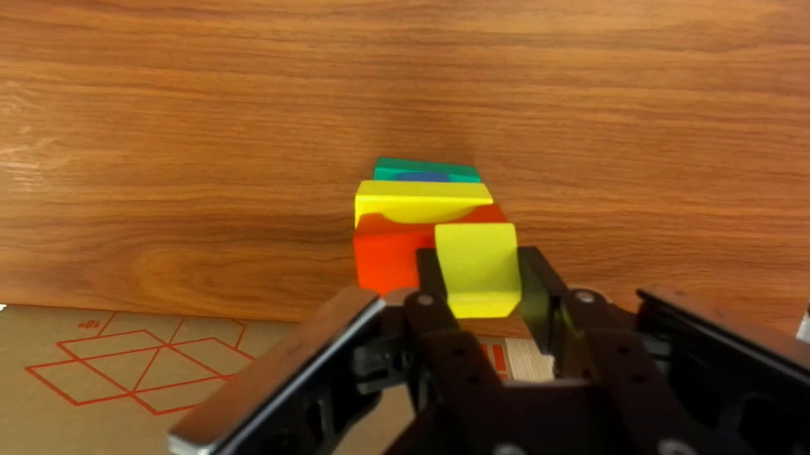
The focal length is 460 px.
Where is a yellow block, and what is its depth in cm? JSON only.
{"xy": [478, 268], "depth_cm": 16.8}
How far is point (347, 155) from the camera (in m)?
0.303
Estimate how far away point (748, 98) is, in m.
0.282
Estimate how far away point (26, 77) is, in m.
0.291
